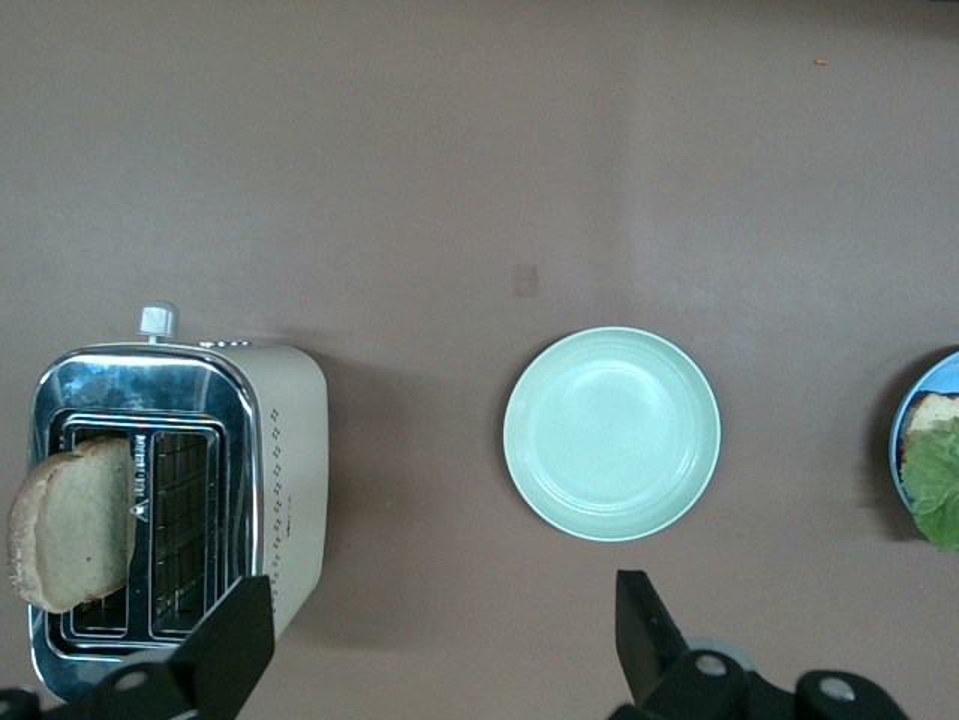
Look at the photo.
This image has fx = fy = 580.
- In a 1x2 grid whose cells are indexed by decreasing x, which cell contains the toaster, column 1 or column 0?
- Column 1.
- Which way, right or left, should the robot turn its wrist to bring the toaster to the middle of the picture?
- Left.
